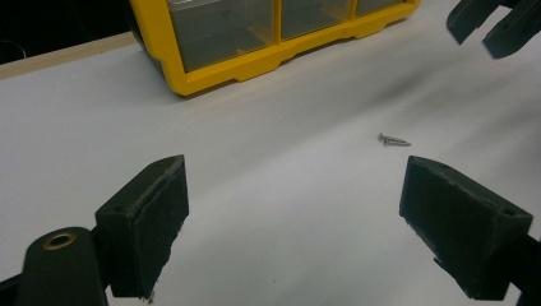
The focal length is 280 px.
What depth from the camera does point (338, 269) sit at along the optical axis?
18.2 cm

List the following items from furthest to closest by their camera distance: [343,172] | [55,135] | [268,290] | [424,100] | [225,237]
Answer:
[424,100] > [55,135] > [343,172] > [225,237] > [268,290]

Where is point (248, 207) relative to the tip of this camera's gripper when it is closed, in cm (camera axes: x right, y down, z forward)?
(-2.7, 3.4, 10.0)

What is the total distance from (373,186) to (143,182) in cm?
19.1

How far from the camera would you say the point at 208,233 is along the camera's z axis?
19.8 cm

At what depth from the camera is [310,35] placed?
0.35 m

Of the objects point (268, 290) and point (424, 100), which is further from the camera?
point (424, 100)

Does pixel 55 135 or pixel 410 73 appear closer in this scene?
pixel 55 135

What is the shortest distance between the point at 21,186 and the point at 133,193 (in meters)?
0.23

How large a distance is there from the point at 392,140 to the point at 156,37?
0.23 m

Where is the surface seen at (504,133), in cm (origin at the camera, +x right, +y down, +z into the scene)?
(22.8, -2.0, 26.8)

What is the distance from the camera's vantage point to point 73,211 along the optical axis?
210 millimetres

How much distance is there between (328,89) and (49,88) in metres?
0.32

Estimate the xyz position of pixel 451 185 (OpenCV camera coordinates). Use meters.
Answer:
(0.044, 0.008, 0.068)

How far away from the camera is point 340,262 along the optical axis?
18.5 centimetres

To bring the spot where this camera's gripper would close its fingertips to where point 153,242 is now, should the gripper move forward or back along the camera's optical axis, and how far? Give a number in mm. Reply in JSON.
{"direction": "back", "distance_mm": 39}

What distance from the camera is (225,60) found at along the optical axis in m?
0.30

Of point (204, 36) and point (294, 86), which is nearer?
point (204, 36)

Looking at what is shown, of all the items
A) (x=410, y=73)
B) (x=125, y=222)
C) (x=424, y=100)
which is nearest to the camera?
(x=125, y=222)

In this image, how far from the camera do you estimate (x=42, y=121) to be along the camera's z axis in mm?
278

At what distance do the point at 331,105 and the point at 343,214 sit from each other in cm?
13.1

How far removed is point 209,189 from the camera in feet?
0.73

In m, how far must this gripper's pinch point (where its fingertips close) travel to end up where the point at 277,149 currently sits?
0.14

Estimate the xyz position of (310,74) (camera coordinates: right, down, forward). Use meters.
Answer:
(0.048, -0.095, 0.335)

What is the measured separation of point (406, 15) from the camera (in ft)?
1.38

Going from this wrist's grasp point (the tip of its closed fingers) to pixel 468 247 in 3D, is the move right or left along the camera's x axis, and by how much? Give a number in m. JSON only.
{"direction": "right", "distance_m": 0.036}

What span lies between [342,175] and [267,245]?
3.47 inches
